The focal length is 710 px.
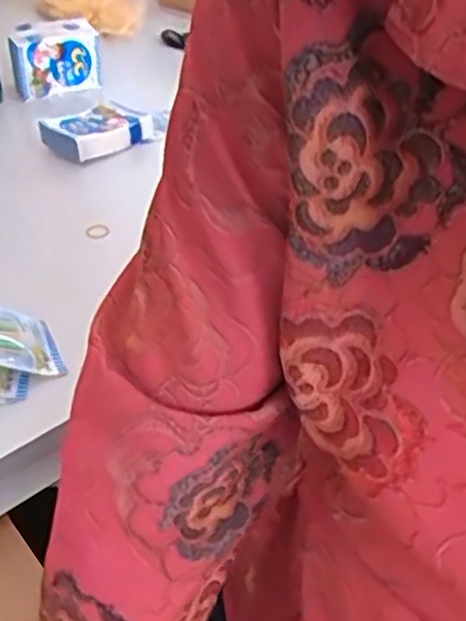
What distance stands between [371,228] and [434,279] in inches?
1.06

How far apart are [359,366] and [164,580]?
141 millimetres

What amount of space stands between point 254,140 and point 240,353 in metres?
0.083

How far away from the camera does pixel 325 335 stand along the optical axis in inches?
10.40

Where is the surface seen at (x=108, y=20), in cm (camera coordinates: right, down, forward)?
(-21.7, -50.0, 125.2)

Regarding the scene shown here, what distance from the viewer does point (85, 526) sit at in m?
0.315

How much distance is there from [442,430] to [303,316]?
0.062 metres

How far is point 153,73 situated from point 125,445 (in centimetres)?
103.1

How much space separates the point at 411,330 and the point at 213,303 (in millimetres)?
75

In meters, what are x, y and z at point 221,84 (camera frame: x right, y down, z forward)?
(-0.004, -0.075, 0.243)

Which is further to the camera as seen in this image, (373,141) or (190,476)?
(190,476)

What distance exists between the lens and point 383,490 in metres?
0.276

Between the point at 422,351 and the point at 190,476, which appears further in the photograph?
the point at 190,476

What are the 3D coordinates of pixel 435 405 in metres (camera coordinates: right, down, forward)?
(0.070, 0.033, 0.248)

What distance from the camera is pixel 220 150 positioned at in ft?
0.828

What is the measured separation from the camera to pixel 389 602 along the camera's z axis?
1.067 feet

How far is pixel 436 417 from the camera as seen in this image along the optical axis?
0.250 metres

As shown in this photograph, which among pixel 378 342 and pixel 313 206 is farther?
pixel 378 342

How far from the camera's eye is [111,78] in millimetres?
1136

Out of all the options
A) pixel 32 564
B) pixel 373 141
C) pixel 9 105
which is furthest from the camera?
pixel 9 105

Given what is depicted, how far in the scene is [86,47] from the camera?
96.8cm

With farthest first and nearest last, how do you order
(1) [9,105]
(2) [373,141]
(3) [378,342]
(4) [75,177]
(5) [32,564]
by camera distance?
(1) [9,105] > (4) [75,177] > (5) [32,564] > (3) [378,342] > (2) [373,141]

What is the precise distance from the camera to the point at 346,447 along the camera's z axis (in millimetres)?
279
